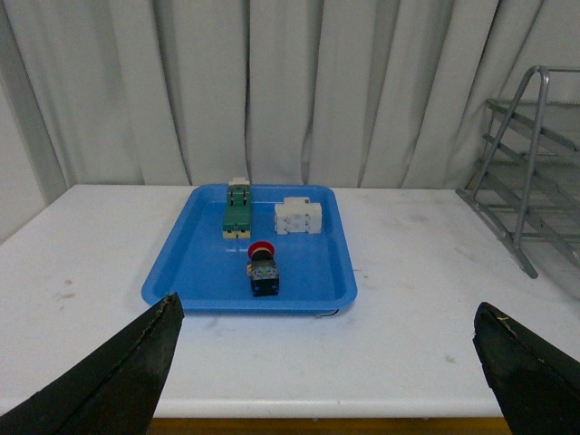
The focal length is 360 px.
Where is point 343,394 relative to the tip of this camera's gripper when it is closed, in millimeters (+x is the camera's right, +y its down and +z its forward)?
(45, 149, 256)

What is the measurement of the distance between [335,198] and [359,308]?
0.826ft

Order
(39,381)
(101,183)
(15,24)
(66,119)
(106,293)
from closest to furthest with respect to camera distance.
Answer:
(39,381) → (106,293) → (15,24) → (66,119) → (101,183)

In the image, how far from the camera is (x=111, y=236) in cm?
59.3

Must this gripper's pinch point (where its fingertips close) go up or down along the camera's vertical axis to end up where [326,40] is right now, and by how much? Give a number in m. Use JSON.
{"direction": "up", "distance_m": 0.311}

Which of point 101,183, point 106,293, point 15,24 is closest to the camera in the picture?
point 106,293

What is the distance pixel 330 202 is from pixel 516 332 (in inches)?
22.18

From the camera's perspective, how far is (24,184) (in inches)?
24.98

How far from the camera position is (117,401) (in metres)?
0.070

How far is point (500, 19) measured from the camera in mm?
560

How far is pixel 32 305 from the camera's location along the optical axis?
1.501 ft

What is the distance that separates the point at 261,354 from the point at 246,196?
0.304m

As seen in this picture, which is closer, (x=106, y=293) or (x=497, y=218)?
(x=106, y=293)

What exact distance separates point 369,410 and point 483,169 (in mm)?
485

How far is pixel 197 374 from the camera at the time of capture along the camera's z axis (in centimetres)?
37.4

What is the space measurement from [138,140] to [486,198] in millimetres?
673

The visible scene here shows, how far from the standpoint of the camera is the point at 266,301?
44.0cm

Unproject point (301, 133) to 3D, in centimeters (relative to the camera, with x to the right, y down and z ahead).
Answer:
(2.1, -16.2, 65.9)

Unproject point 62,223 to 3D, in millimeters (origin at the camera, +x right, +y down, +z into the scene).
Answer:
(-398, 1, 630)

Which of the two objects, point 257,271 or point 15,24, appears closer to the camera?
point 257,271

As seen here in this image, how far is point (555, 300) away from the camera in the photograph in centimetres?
47.6

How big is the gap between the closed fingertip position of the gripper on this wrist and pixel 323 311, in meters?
0.344

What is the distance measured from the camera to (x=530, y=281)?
1.663 feet

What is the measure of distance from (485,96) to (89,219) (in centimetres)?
73.1

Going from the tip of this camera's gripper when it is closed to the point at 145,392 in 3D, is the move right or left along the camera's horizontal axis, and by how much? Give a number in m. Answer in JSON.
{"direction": "left", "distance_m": 0.041}

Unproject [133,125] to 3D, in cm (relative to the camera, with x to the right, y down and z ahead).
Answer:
(-28.2, -17.6, 65.0)
